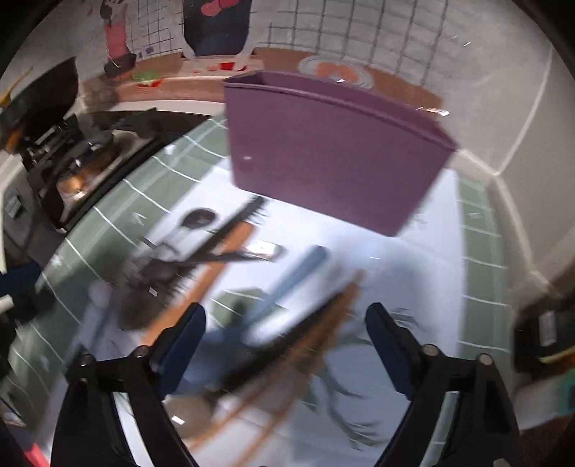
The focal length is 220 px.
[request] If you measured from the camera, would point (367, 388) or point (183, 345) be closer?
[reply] Of point (367, 388) and point (183, 345), the camera is closer to point (183, 345).
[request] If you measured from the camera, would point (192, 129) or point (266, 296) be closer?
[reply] Of point (192, 129) and point (266, 296), the camera is closer to point (266, 296).
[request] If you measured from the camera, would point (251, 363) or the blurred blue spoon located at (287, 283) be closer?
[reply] Of point (251, 363) and the blurred blue spoon located at (287, 283), the camera is closer to point (251, 363).
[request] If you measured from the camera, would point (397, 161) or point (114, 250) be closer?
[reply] Of point (397, 161) and point (114, 250), the camera is closer to point (397, 161).
